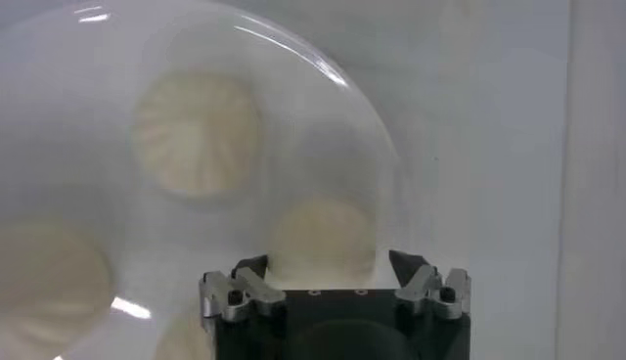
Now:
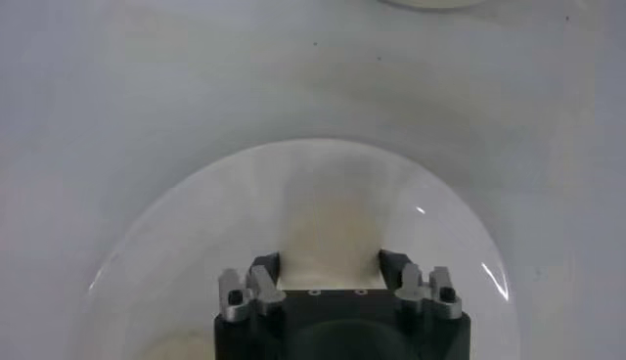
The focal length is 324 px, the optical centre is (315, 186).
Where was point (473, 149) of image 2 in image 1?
[355, 30]
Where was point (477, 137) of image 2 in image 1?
[358, 19]
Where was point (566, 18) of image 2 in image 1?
out of view
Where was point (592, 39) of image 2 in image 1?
out of view
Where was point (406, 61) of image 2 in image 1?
out of view
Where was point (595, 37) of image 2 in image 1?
out of view
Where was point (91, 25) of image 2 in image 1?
out of view
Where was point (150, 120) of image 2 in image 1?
out of view
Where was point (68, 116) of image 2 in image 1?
out of view
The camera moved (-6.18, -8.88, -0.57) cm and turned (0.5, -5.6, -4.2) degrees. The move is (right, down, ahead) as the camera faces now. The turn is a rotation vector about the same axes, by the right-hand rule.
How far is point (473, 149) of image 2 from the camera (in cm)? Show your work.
In image 1: (355, 30)
Lens distortion: small
Corrected for the turn = (355, 30) rotated by (-0.5, 5.6, 4.2) degrees = (399, 35)
Disparity in y = 35 - 149 = -114 px
Pixels from centre = 35 - 186 = -151 px
Depth = (focal length * move down - pixels from centre * move ahead) / disparity = (324 * (-8.88) - (-151) * (-0.57)) / (-114) = (-2877.12 - 86.07) / (-114) = -2963.19 / (-114) = 26.0 cm
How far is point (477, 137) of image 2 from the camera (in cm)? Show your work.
In image 1: (358, 19)
Lens distortion: small
Corrected for the turn = (358, 19) rotated by (-0.5, 5.6, 4.2) degrees = (403, 24)
Disparity in y = 24 - 137 = -113 px
Pixels from centre = 24 - 186 = -162 px
Depth = (focal length * move down - pixels from centre * move ahead) / disparity = (324 * (-8.88) - (-162) * (-0.57)) / (-113) = (-2877.12 - 92.34) / (-113) = -2969.46 / (-113) = 26.3 cm
